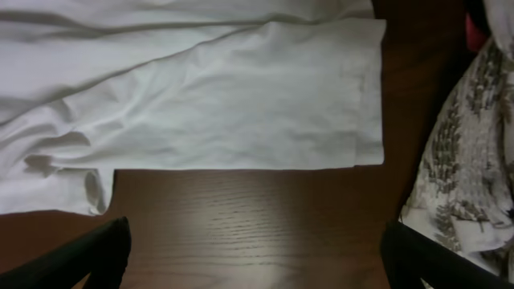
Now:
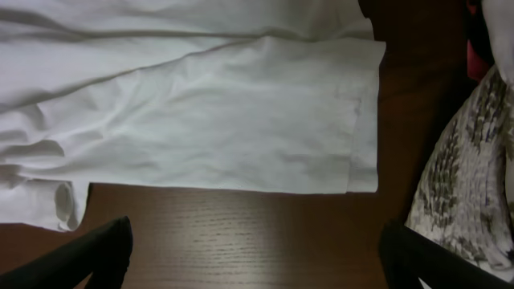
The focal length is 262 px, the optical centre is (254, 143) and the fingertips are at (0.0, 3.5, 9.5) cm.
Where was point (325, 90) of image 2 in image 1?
[329, 71]
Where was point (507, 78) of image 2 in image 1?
[503, 46]
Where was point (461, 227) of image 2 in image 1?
[464, 191]
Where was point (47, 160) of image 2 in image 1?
[75, 150]
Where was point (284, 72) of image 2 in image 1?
[290, 55]
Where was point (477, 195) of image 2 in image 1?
[478, 160]
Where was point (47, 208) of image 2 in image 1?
[78, 194]
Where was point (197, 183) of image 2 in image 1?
[213, 165]
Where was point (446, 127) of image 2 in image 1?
[447, 98]
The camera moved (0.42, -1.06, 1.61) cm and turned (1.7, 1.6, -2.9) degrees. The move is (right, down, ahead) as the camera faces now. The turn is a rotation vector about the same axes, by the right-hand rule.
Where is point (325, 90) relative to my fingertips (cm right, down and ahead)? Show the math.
In image 1: (329, 71)
Lens distortion: small
Without the rotation = (329, 71) rotated by (-1.7, -1.6, 2.9) degrees = (324, 83)
Shift in y = 83 - 90 = -7 px, too small to triangulate
Depth ≈ 23.4 cm
Right of the camera = (x - centre x) × depth / focal length = (325 - 254) × 23.4 / 262 = 6.3 cm
Down from the camera = (y - centre y) × depth / focal length = (90 - 143) × 23.4 / 262 = -4.7 cm
From the fingertips = (right, down, depth) - fingertips = (6.3, -4.7, 23.4) - (0.0, 3.5, 9.5) = (6.3, -8.2, 13.9) cm
Between the fingers? no
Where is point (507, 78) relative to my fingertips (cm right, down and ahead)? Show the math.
In image 1: (503, 46)
Lens distortion: small
Without the rotation = (503, 46) rotated by (-1.7, -1.6, 2.9) degrees = (491, 69)
Shift in x = 491 - 507 = -16 px
Pixels from centre = 491 - 254 = 237 px
Depth = (focal length × move right - pixels from centre × move ahead) / shift = (262 × 0.42 - 237 × 1.61) / (-16) = (110.04 - 381.57) / (-16) = -271.53 / (-16) = 17.0 cm
Right of the camera ≈ 16.7 cm
Down from the camera ≈ -4.3 cm
From the fingertips = (right, down, depth) - fingertips = (16.7, -4.3, 17.0) - (0.0, 3.5, 9.5) = (16.7, -7.8, 7.5) cm
Between the fingers? no
